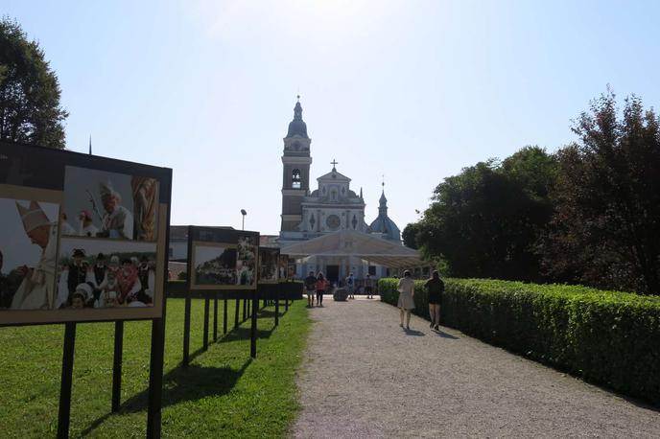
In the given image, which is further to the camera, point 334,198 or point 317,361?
point 334,198

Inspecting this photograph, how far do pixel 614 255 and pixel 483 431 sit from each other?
10.4m

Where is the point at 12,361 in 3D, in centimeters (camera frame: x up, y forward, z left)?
(-208, 870, 464)

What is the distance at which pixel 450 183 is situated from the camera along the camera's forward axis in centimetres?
2875

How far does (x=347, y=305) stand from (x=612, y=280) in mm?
13636

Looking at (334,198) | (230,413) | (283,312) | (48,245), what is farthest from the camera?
(334,198)

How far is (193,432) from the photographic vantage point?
514 centimetres

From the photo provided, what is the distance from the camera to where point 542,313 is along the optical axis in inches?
385

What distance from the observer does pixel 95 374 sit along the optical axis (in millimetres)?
7828

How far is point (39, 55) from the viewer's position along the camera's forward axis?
93.0 ft

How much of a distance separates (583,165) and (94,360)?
37.8 feet

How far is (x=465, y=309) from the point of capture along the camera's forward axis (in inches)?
563

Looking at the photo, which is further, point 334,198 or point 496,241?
point 334,198

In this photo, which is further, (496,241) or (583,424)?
(496,241)

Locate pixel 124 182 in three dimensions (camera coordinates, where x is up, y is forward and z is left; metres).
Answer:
(0.29, 4.73, 1.64)

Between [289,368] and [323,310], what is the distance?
14.4 meters

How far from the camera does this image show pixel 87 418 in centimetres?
561

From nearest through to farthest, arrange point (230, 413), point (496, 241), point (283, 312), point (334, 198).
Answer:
point (230, 413), point (283, 312), point (496, 241), point (334, 198)

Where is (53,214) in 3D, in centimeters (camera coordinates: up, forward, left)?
(4, 423, 197)

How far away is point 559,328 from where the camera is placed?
9.15 meters

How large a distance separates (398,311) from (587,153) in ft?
32.3

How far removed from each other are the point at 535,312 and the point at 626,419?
4134mm

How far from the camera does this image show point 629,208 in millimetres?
13711
